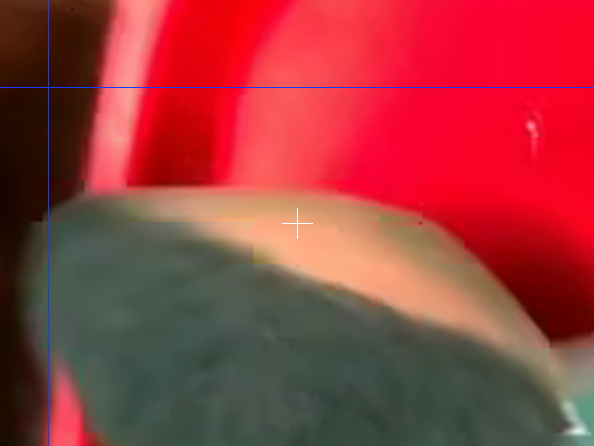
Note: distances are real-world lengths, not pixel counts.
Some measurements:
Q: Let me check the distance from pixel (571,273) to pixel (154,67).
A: Approximately 0.067 m.
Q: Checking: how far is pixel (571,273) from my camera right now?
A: It's 0.127 m away.
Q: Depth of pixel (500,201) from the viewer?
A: Roughly 0.127 m from the viewpoint.
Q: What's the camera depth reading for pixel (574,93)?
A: Depth: 0.124 m.
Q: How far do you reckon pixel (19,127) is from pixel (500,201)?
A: Roughly 0.074 m in a straight line.
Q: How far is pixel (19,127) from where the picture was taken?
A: About 0.132 m from the camera.
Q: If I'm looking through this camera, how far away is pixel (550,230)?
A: The camera is 0.127 m from pixel (550,230).
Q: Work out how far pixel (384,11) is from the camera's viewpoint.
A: I'd say 0.125 m.
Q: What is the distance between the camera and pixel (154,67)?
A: It's about 0.117 m away.
